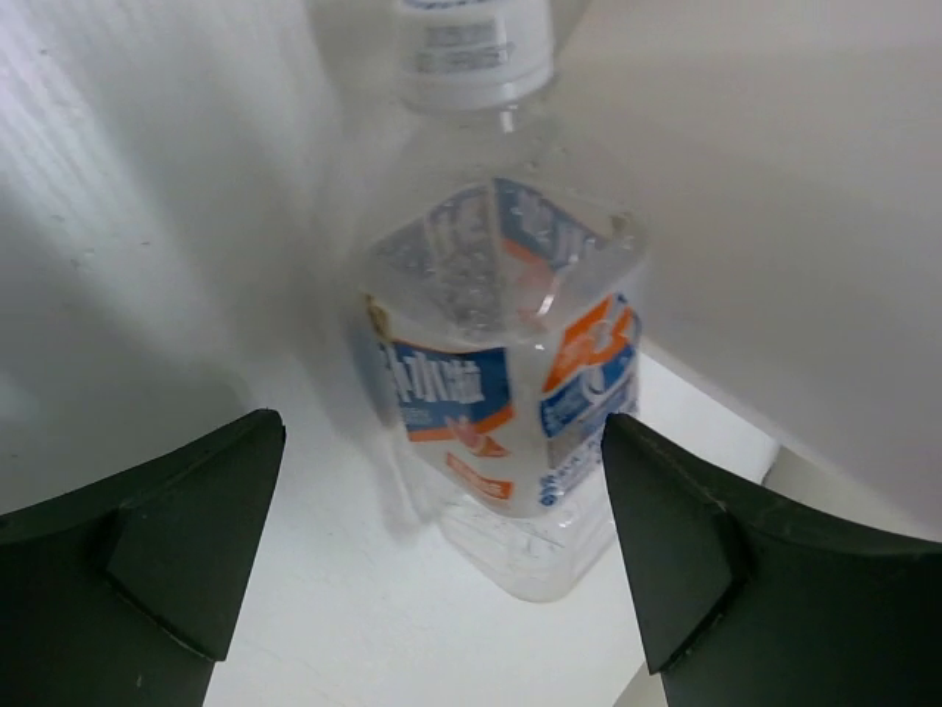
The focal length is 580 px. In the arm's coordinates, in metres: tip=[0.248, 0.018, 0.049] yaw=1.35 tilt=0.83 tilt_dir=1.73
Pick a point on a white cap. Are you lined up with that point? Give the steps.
White cap: pixel (473, 55)
Spot straight below the gripper: (439, 424)
Error right in the image ≈ 0.009 m
Error up in the image ≈ 0.085 m
Image right, in the arm's axes = (cos(yaw), sin(yaw)) = (cos(1.35), sin(1.35)) = (0.219, 0.976)
Image up, in the arm's axes = (-sin(yaw), cos(yaw)) = (-0.976, 0.219)
Move = error right × image right + error up × image up = 0.009 × (0.219, 0.976) + 0.085 × (-0.976, 0.219) = (-0.081, 0.027) m
New position = tip + move = (0.248, 0.018) + (-0.081, 0.027) = (0.167, 0.045) m
Distance to move = √((-0.081)² + 0.027²) = 0.085 m
Lined up (within 0.02 m)? 0.085 ≥ 0.02, so no
